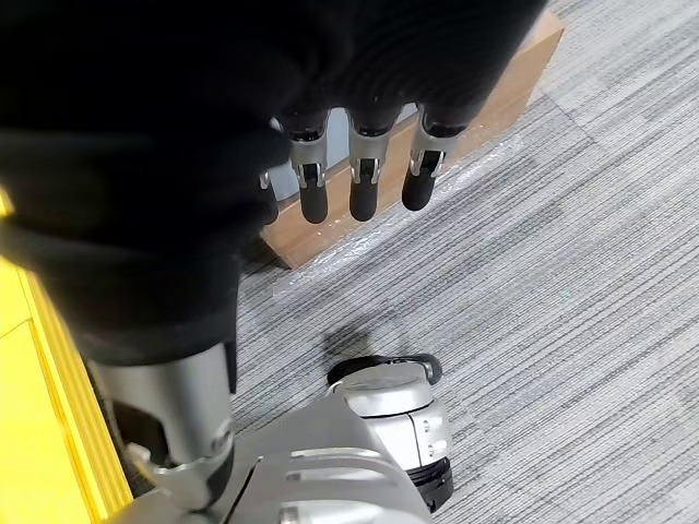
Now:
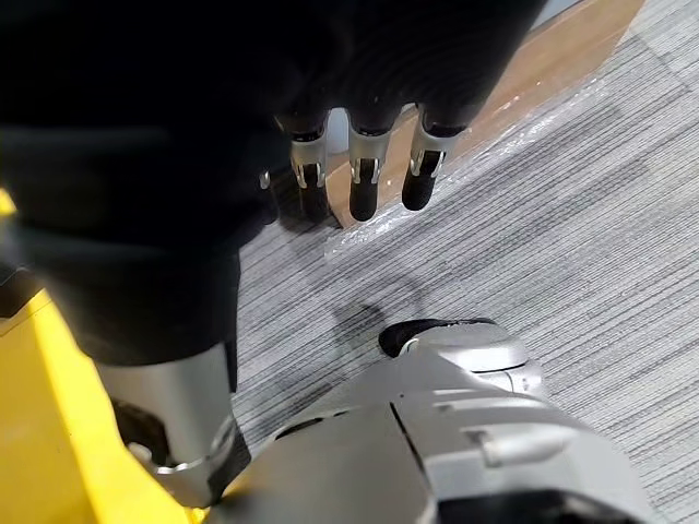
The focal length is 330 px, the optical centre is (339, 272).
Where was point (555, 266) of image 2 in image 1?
[486, 302]
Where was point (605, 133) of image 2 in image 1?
[523, 181]
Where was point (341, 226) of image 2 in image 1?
[289, 267]
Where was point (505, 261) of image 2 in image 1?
[441, 298]
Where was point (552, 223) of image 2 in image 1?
[481, 262]
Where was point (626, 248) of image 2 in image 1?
[548, 283]
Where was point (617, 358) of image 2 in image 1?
[549, 388]
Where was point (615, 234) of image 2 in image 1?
[537, 271]
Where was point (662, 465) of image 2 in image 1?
[600, 492]
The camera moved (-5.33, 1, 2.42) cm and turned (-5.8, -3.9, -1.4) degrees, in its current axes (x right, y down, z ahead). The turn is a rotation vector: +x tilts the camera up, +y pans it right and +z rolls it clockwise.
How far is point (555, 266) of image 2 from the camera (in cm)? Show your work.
Same point in image 1: (486, 302)
Lens distortion: small
Without the rotation = (486, 302) rotated by (5.8, 3.9, 1.4) degrees = (513, 273)
Disparity in x = 513 − 555 = -42 px
Pixels from centre = 513 − 339 = 174 px
Depth = (focal length × move right − pixels from centre × move ahead) / disparity = (330 × (-5.33) − 174 × 2.42) / (-42) = (-1758.9 − 421.08) / (-42) = -2179.98 / (-42) = 51.9 cm
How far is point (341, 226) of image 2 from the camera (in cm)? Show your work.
Same point in image 1: (289, 267)
Lens distortion: small
Without the rotation = (289, 267) rotated by (5.8, 3.9, 1.4) degrees = (312, 233)
Disparity in x = 312 − 341 = -29 px
Pixels from centre = 312 − 339 = -27 px
Depth = (focal length × move right − pixels from centre × move ahead) / disparity = (330 × (-5.33) − (-27) × 2.42) / (-29) = (-1758.9 − (-65.34)) / (-29) = -1693.56 / (-29) = 58.4 cm
